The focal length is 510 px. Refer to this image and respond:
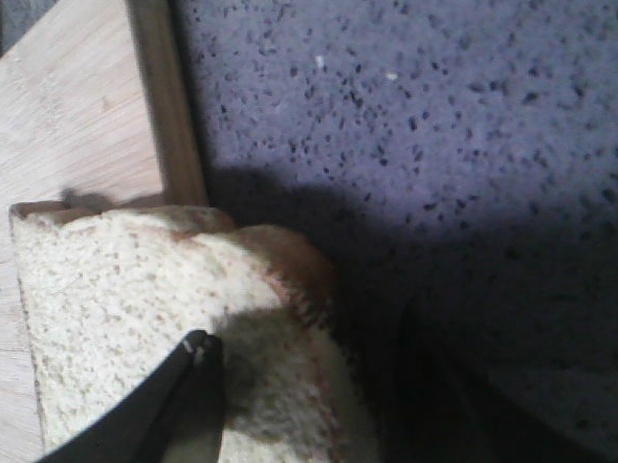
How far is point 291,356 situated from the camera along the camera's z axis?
0.108 metres

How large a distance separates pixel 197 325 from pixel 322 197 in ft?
0.152

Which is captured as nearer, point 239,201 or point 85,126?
point 239,201

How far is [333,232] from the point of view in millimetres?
138

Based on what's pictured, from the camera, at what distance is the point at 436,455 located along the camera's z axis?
3.02 inches

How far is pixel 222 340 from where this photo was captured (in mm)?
117

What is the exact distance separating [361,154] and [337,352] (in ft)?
0.167

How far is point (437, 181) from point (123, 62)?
0.343 ft

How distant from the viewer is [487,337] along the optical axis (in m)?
0.116

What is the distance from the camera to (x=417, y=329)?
109mm

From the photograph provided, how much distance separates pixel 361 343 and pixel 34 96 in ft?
0.525

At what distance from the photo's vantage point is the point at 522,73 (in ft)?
0.342

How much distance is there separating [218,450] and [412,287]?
58 millimetres

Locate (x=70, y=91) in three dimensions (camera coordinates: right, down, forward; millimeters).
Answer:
(-85, -50, 182)

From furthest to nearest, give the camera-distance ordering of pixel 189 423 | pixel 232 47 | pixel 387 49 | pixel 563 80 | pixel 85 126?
1. pixel 85 126
2. pixel 232 47
3. pixel 387 49
4. pixel 563 80
5. pixel 189 423

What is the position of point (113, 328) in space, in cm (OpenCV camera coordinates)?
(-5.8, 2.9, 15.3)

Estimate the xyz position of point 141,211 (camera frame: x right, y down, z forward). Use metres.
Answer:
(-0.045, -0.005, 0.137)

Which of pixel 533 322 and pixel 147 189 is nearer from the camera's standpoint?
pixel 533 322

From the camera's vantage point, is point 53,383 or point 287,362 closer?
point 287,362

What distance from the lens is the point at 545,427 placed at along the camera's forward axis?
74 mm

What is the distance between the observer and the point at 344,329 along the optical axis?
0.110 m

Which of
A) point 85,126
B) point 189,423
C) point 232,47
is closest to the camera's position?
point 189,423
